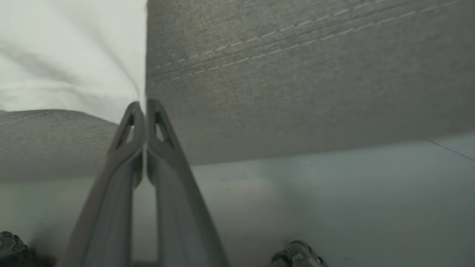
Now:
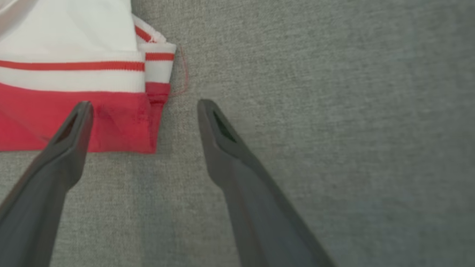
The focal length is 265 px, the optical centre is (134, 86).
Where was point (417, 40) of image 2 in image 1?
out of view
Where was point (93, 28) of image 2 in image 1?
out of view
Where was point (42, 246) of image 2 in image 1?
on the gripper
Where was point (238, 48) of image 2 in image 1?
out of view
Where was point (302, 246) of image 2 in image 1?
on the gripper
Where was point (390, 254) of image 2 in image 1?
out of view
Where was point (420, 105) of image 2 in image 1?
out of view
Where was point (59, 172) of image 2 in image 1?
on the gripper
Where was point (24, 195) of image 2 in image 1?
on the gripper
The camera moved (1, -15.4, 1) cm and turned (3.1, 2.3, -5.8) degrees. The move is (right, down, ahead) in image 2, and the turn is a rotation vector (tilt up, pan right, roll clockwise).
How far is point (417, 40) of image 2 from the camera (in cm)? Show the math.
Same point in image 1: out of view, so can't triangulate
Depth ≈ 9.0 cm
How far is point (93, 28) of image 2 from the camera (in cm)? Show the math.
Same point in image 1: out of view, so can't triangulate
Depth ≈ 12.0 cm
